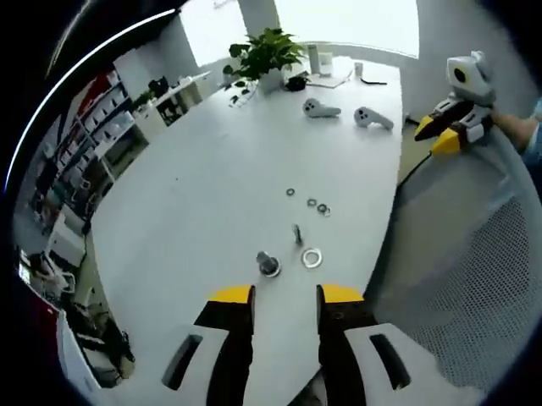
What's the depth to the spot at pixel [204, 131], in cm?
68.0 cm
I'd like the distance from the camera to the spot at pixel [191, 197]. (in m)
0.452 m
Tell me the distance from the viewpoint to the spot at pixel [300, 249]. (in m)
0.319 m
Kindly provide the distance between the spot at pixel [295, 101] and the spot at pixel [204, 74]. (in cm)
288.4 cm
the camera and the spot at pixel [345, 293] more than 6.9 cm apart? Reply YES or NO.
YES
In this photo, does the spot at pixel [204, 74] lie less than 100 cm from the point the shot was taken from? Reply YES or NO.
NO
